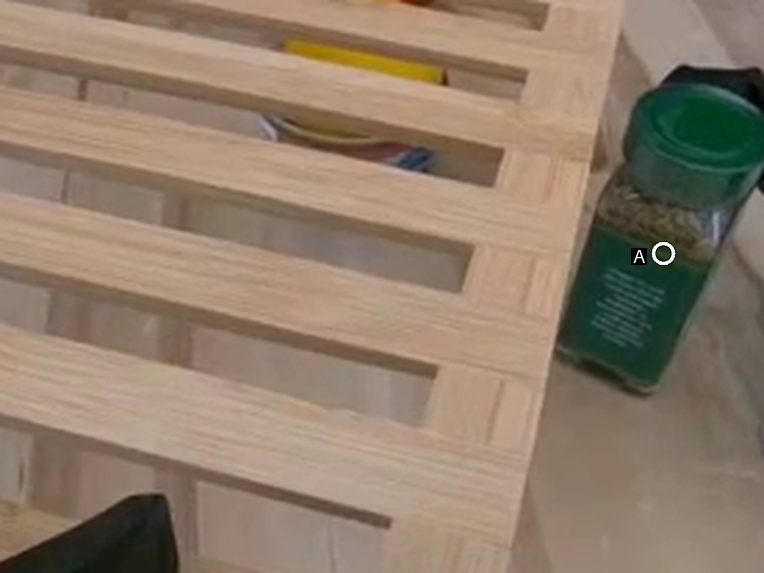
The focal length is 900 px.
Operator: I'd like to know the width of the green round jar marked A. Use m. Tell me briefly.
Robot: The green round jar marked A: about 0.042 meters.
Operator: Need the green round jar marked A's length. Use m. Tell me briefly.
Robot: 0.108 meters end to end.
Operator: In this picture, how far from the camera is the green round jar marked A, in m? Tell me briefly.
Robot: Around 0.290 meters.
